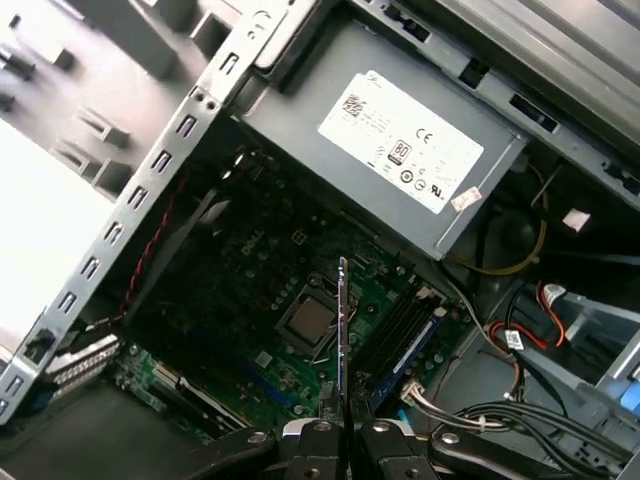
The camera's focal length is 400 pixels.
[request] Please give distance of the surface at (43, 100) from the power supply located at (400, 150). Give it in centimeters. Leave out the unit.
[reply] 35.0
